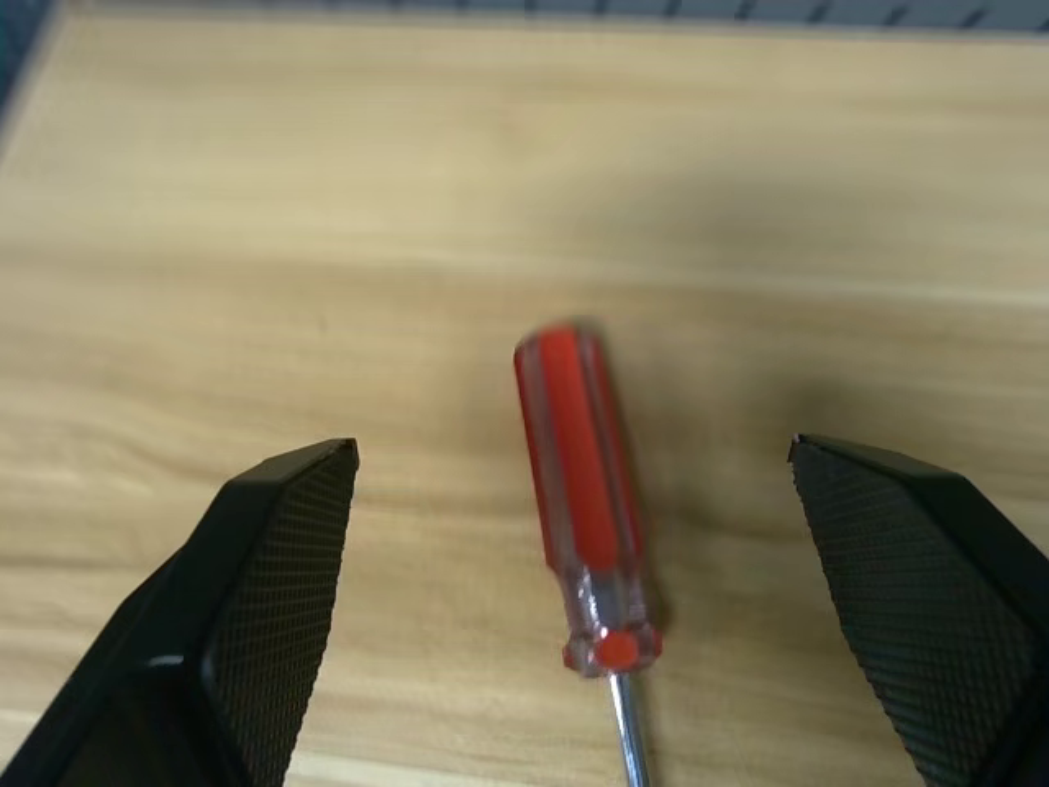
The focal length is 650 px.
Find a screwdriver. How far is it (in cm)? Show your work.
Location: (584, 517)
Edge pixels: (550, 564), (642, 548)
Span in pixels = sqrt((642 - 550)**2 + (564 - 548)**2) = 93 px
Physical span ~ 2.2 cm
Depth = focal length * physical span / span in pixels = 650 * 2.2 / 93 = 15.4 cm
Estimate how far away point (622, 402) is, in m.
0.179
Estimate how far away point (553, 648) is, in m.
0.159
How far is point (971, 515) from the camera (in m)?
0.070
